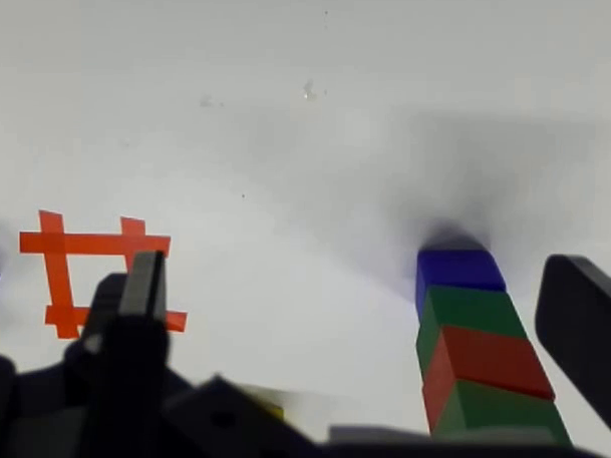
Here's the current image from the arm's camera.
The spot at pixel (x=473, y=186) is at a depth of 0.48 m.
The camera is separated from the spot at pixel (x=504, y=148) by 0.47 m.
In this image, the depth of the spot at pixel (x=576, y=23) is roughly 0.43 m.
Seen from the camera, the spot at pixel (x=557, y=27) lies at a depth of 0.43 m.
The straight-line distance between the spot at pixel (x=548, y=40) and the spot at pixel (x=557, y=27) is 0.01 m.
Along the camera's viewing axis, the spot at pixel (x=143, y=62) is 0.44 m out.
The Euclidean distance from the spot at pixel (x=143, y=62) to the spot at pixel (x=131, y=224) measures 0.12 m.
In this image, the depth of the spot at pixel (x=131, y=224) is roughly 0.50 m.
